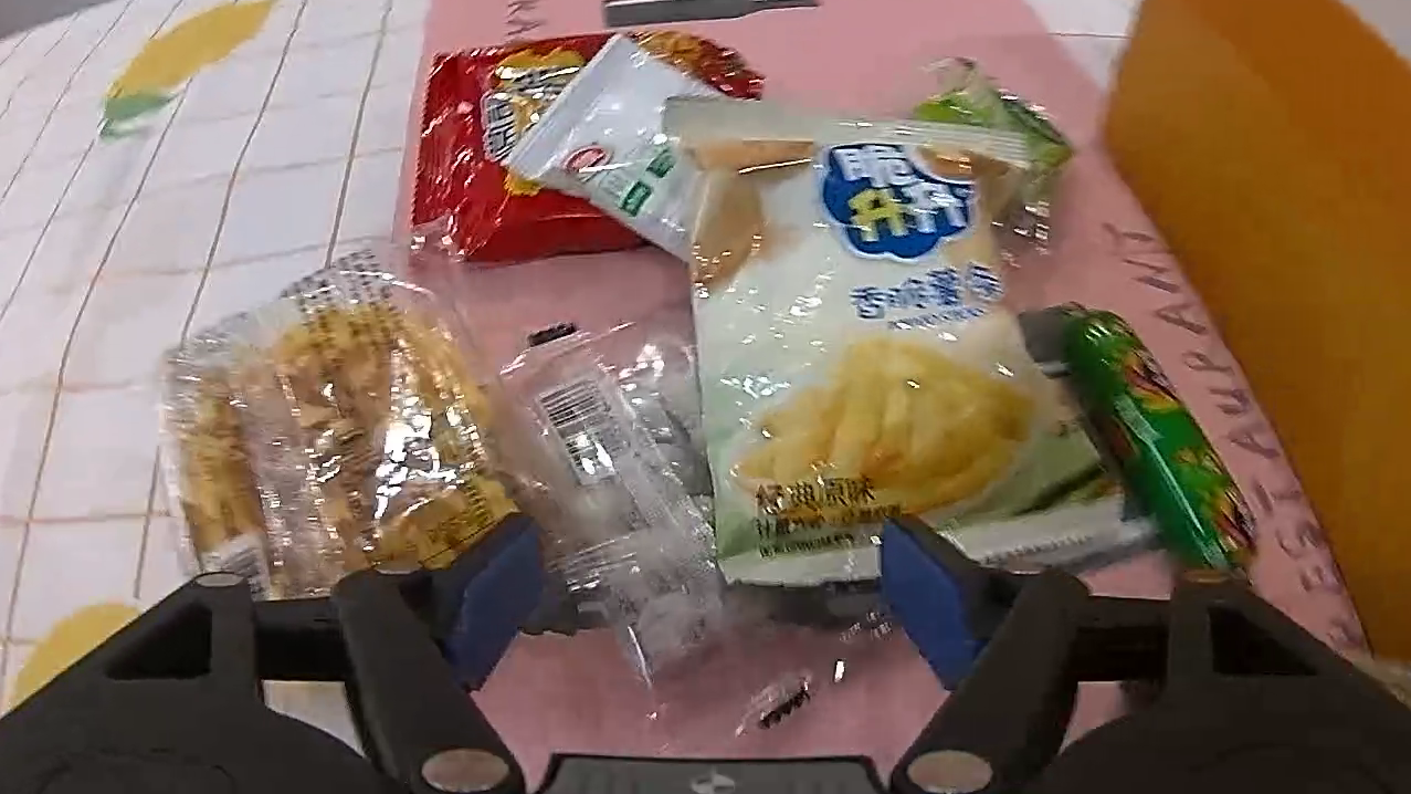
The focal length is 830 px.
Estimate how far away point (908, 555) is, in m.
0.123
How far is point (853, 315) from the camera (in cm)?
17.9
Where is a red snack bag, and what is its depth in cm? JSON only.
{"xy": [483, 97], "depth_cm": 24.5}
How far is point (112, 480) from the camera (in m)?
0.187
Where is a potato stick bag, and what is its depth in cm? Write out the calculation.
Pixel: (870, 382)
Endpoints: (700, 348), (1007, 311)
Apparent size = √((1007 − 700)² + (348 − 311)²) = 309 px
True size ≈ 6.9 cm
Distance = focal length × true size ÷ apparent size = 830 × 6.9 ÷ 309 = 18.5 cm
